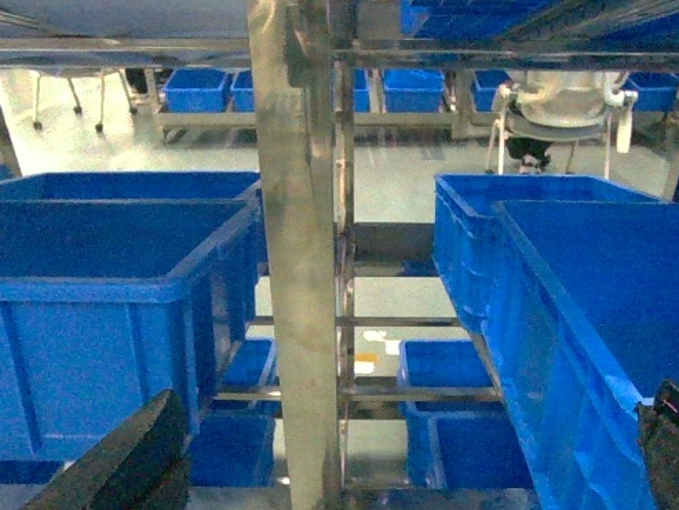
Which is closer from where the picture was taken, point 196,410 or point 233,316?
point 196,410

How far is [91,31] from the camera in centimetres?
56.3

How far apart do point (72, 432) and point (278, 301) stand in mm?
282

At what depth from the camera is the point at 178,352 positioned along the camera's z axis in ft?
1.551

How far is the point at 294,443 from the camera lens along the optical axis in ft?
1.254

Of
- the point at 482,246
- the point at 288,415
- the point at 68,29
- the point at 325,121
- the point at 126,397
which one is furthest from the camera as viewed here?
the point at 482,246

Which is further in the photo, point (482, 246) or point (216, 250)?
point (482, 246)

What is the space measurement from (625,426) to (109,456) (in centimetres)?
28.8

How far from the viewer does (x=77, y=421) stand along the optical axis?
0.481 meters

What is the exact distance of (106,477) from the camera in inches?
2.99

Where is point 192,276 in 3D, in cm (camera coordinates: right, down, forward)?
(-12.0, 1.8, 46.5)

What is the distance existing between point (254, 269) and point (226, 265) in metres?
0.158

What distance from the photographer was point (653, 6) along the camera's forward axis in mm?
370

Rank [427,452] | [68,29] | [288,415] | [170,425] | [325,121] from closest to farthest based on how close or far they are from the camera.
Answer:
[170,425] → [325,121] → [288,415] → [68,29] → [427,452]

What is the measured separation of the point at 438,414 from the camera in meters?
0.983

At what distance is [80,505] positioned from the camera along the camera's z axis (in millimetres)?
71

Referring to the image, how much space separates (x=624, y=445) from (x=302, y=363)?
19.0cm

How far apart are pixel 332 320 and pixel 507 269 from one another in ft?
1.008

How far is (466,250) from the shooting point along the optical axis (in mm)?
760

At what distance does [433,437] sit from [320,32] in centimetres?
76.6

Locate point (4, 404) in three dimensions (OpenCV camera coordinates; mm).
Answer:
(-281, 126, 477)

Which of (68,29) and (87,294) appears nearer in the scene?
(87,294)

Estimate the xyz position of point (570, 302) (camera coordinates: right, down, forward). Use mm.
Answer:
(169, 35, 398)
